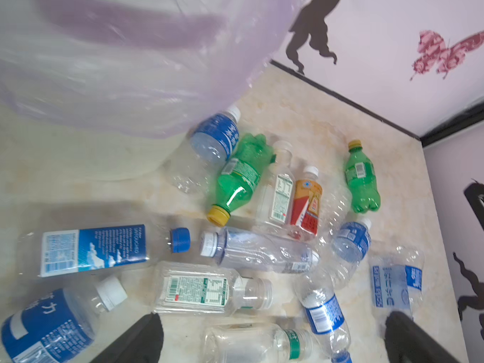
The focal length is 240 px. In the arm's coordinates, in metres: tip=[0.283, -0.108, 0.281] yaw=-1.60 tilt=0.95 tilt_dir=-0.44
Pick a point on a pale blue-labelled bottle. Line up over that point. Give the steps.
Pale blue-labelled bottle: at (209, 142)
Going straight down, the gripper lands at: (176, 307)
Error right in the image ≈ 0.018 m
Error up in the image ≈ 0.207 m
Image right, in the arm's axes = (cos(yaw), sin(yaw)) = (cos(-1.60), sin(-1.60)) = (-0.029, -1.000)
Image up, in the arm's axes = (-sin(yaw), cos(yaw)) = (1.000, -0.029)
Move = error right · image right + error up · image up = 0.018 · (-0.029, -1.000) + 0.207 · (1.000, -0.029) = (0.206, -0.024) m
Target = tip + move = (0.283, -0.108) + (0.206, -0.024) = (0.489, -0.132) m
Distance to move = √(0.206² + (-0.024)²) = 0.207 m
Lined up before the move (within 0.02 m)? 0.207 ≥ 0.02, so no
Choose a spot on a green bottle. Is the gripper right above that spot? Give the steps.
Green bottle: at (240, 174)
Going straight down, the gripper lands at: (176, 307)
Error right in the image ≈ 0.069 m
Error up in the image ≈ 0.169 m
Image right, in the arm's axes = (cos(yaw), sin(yaw)) = (cos(-1.60), sin(-1.60)) = (-0.029, -1.000)
Image up, in the arm's axes = (-sin(yaw), cos(yaw)) = (1.000, -0.029)
Move = error right · image right + error up · image up = 0.069 · (-0.029, -1.000) + 0.169 · (1.000, -0.029) = (0.167, -0.074) m
Target = tip + move = (0.283, -0.108) + (0.167, -0.074) = (0.450, -0.182) m
Distance to move = √(0.167² + (-0.074)²) = 0.183 m
Lined up (within 0.02 m)? 0.183 ≥ 0.02, so no
